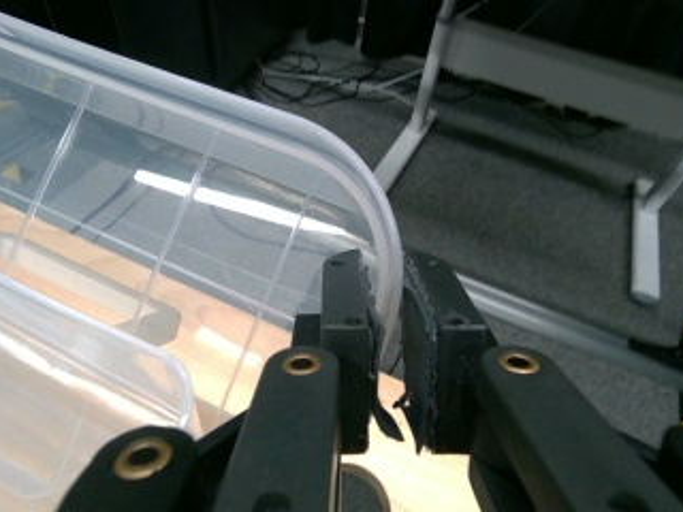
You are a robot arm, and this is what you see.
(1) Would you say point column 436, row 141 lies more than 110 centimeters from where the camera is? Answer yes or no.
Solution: yes
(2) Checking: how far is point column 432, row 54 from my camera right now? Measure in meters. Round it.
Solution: roughly 1.34 meters
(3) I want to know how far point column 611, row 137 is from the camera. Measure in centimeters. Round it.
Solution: roughly 167 centimeters
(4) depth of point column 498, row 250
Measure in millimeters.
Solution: roughly 1284 millimeters
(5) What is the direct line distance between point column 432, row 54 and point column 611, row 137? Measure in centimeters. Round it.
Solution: roughly 81 centimeters
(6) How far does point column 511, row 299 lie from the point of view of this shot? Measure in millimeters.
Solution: roughly 1173 millimeters
